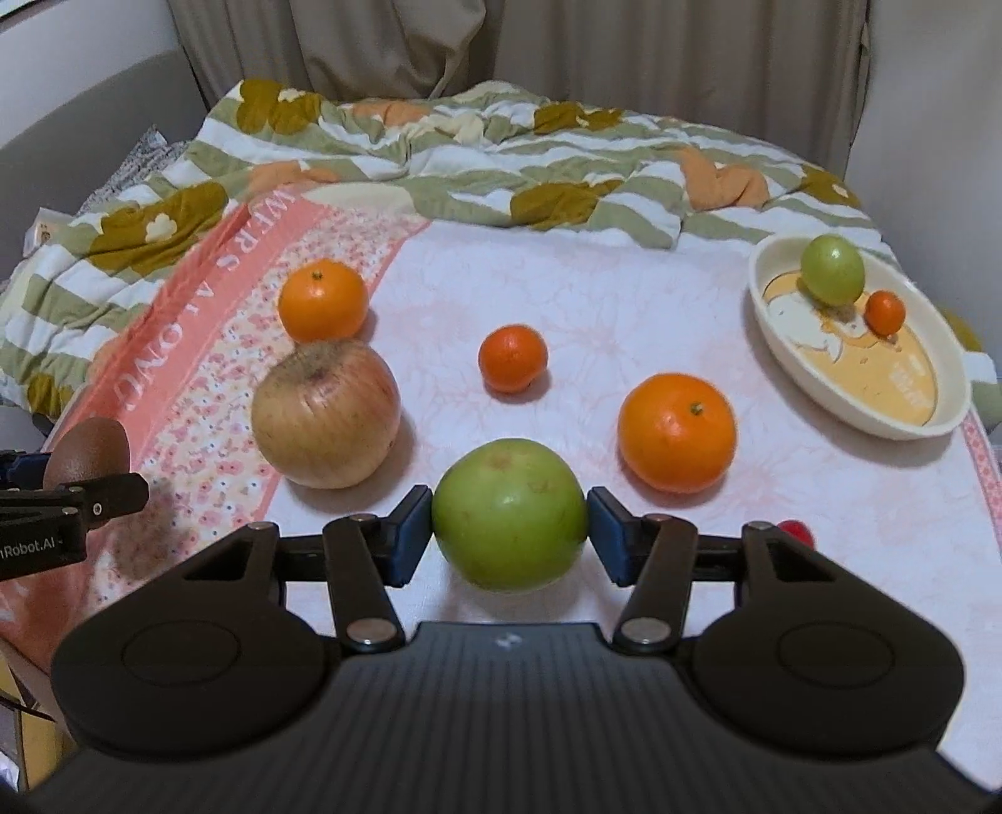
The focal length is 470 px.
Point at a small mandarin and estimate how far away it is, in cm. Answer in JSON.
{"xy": [512, 358], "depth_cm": 24.0}
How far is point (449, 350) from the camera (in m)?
0.28
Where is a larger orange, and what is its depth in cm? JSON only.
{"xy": [677, 431], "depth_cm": 19.4}
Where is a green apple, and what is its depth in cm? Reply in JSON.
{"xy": [509, 513], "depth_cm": 12.0}
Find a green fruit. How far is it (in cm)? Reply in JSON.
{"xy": [833, 268], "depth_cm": 27.3}
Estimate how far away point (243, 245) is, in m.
0.37
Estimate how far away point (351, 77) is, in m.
1.12
